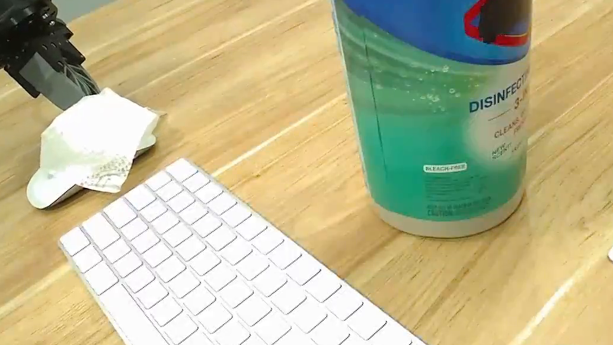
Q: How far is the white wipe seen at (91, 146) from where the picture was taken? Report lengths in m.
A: 0.448
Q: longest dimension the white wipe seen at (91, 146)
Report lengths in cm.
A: 11.2
